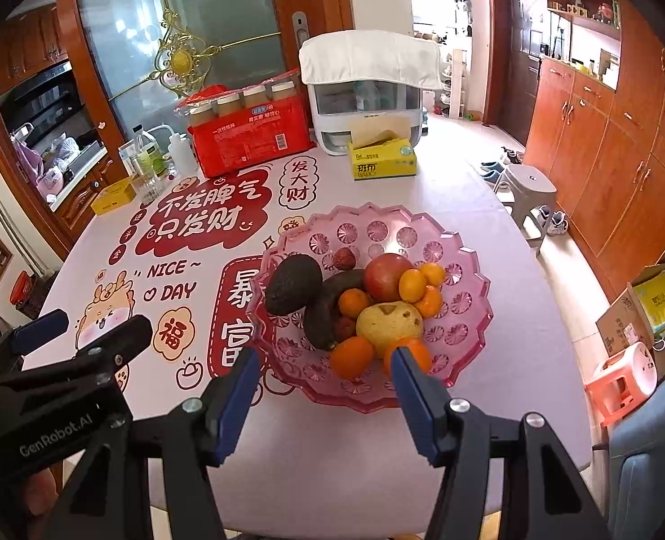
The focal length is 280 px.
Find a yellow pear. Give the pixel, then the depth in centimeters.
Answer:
[389, 320], 26.9 centimeters

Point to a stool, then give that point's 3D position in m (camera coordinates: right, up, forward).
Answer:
(529, 186), at (0.943, 0.409, 1.028)

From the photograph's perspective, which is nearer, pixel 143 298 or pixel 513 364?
pixel 513 364

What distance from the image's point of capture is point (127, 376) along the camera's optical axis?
1.029ft

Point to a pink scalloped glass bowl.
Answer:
(463, 258)

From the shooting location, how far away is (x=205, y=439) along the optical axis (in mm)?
61

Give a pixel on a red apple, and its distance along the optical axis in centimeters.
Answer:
(387, 276), 31.5 centimeters

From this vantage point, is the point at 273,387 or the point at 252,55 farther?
the point at 252,55

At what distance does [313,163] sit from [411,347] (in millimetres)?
508

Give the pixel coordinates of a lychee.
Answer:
(344,258)

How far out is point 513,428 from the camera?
62mm

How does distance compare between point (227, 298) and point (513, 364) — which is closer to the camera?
point (513, 364)

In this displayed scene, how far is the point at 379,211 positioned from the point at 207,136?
1.518 feet

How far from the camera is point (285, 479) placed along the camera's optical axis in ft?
0.751

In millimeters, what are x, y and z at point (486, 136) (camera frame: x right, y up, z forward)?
(1574, 1370, 2251)

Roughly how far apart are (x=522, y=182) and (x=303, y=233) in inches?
48.65

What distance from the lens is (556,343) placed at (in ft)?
0.926

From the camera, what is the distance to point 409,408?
0.279 feet

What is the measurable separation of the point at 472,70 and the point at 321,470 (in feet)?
11.802

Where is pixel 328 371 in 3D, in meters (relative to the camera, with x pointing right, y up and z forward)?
(-0.004, -0.102, 0.266)

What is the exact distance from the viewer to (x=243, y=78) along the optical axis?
61.4 cm

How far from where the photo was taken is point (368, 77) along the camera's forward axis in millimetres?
444
